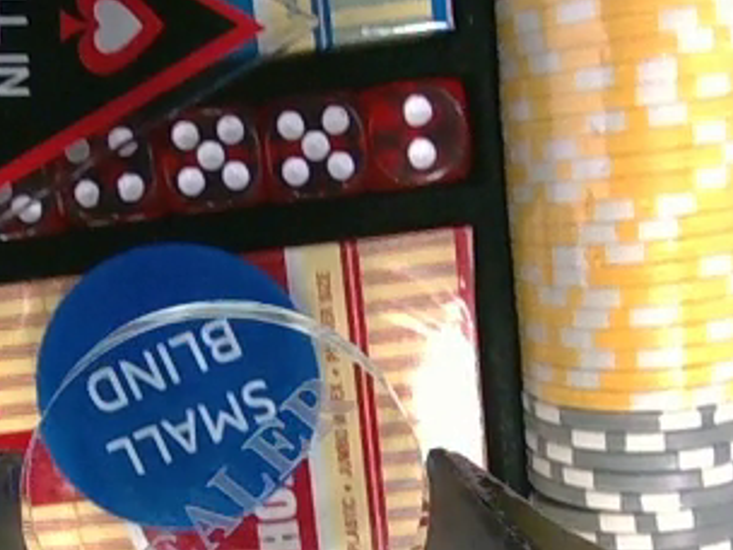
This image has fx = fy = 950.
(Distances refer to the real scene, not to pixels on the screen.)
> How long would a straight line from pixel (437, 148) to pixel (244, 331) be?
Just about 4.5 centimeters.
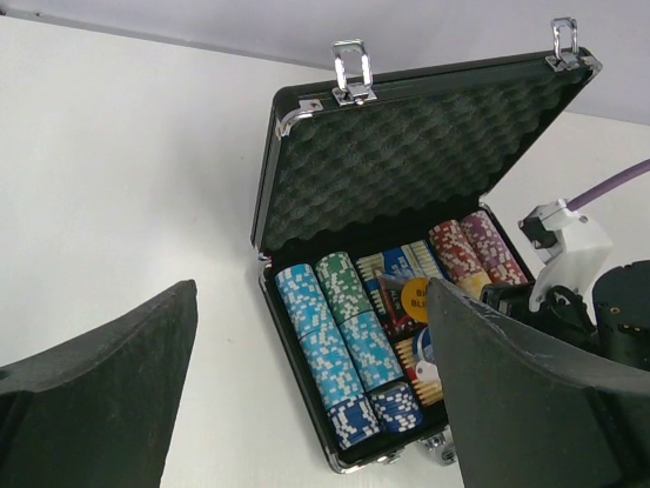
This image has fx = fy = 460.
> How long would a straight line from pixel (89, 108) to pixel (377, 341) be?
Just about 43.5 centimeters.
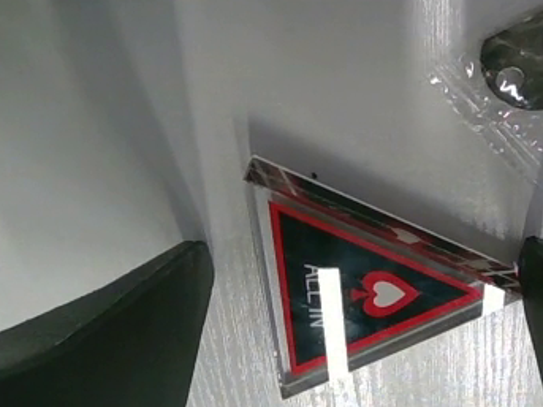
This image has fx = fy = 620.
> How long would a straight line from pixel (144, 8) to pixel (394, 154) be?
Just about 5.8 centimeters.
